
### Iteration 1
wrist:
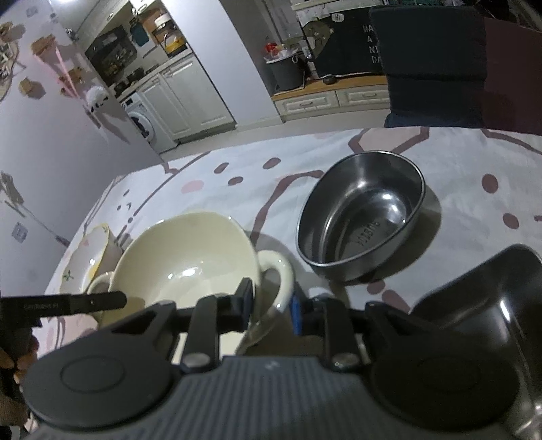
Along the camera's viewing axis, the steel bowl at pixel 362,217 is 0.199 m out.
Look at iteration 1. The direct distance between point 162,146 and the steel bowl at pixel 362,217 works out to 3.086 m.

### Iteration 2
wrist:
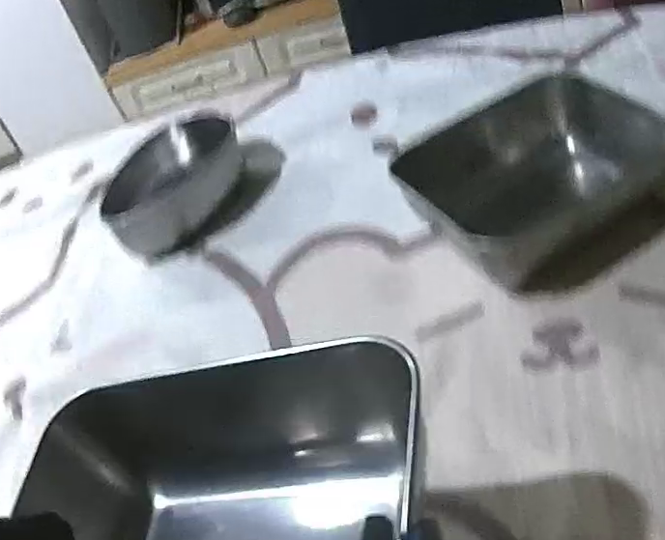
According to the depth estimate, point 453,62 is 0.541 m from the camera.
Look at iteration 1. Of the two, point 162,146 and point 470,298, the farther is point 162,146.
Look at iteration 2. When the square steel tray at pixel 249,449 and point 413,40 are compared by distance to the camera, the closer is the square steel tray at pixel 249,449.

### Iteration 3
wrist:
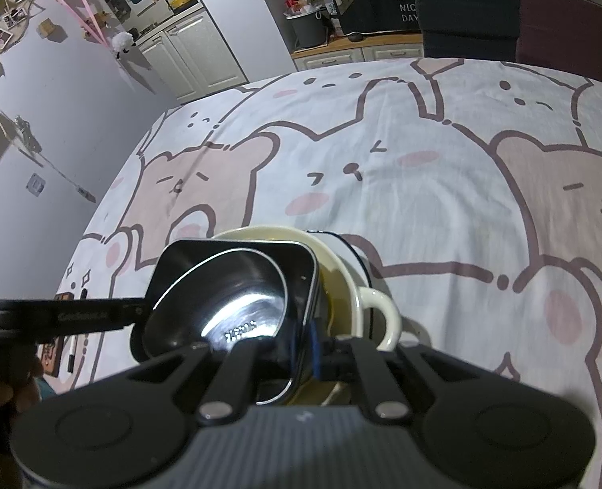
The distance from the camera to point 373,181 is 0.328 m.
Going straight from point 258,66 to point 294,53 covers 0.318 m.
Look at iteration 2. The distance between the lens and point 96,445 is 0.214 m.
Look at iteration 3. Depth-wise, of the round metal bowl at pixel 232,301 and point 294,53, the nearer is the round metal bowl at pixel 232,301.
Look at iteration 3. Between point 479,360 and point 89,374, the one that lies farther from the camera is point 89,374.
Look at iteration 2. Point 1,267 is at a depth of 0.551 m.
